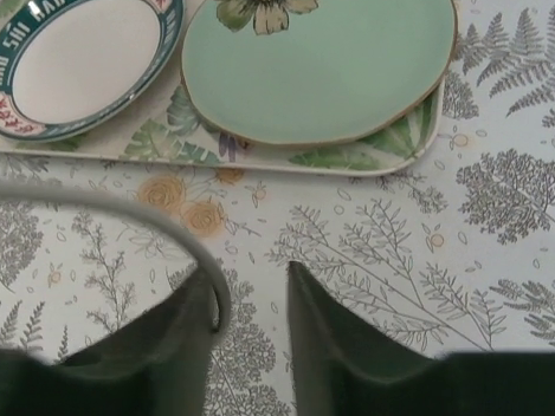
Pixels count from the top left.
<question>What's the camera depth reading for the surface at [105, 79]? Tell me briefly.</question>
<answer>Approximately 38 cm.</answer>
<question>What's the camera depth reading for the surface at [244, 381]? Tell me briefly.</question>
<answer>Approximately 27 cm.</answer>
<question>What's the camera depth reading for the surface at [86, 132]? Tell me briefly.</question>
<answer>Approximately 37 cm.</answer>
